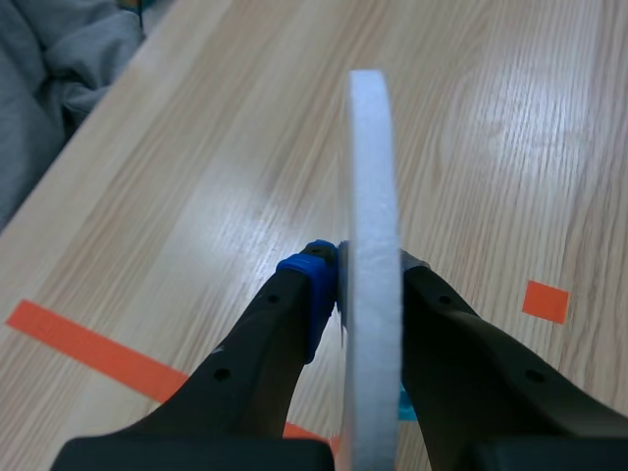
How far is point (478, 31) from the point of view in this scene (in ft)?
0.973

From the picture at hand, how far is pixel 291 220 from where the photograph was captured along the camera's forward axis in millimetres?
260

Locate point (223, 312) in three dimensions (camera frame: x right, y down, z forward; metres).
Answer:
(-0.059, 0.043, 0.242)

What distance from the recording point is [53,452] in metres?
0.227

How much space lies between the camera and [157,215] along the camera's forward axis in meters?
0.288

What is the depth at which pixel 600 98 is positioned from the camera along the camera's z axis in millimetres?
248

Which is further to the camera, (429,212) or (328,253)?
(429,212)

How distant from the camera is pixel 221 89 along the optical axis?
0.332m

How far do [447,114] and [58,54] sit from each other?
1.645 feet

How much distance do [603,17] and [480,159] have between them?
150 millimetres

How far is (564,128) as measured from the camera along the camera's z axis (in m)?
0.245

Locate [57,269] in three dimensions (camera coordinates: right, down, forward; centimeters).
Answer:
(-19.5, 2.0, 28.6)

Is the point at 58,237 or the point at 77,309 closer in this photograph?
the point at 77,309

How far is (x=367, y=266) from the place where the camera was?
2.54 inches

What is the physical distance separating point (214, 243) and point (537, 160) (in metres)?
0.216

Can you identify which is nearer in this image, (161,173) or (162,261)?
(162,261)

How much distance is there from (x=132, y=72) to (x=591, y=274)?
0.407 meters

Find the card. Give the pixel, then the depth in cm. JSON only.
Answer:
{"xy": [370, 244], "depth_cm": 6.5}
